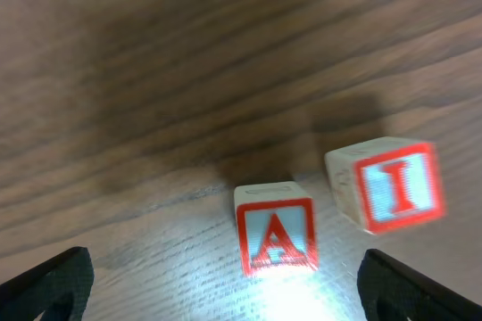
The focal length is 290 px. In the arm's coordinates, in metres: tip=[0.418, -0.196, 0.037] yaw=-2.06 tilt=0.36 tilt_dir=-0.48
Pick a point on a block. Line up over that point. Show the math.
Block: at (277, 234)
Spot straight below the gripper: (221, 221)
Gap right in the image ≈ 0.021 m
Gap up in the image ≈ 0.005 m (measured in the arm's xy plane; from this camera angle, the point appears below the landing spot)
Image right, in the arm's axes = (cos(yaw), sin(yaw)) = (cos(-2.06), sin(-2.06)) = (-0.470, -0.883)
Image up, in the arm's axes = (-sin(yaw), cos(yaw)) = (0.883, -0.470)
Move = gap right · image right + gap up · image up = 0.021 · (-0.470, -0.883) + 0.005 · (0.883, -0.470) = (-0.005, -0.021) m
Goal = tip + move = (0.418, -0.196) + (-0.005, -0.021) = (0.413, -0.217) m
Distance to move = √((-0.005)² + (-0.021)²) = 0.022 m
Lined up before the move (within 0.02 m)? 0.022 ≥ 0.02, so no
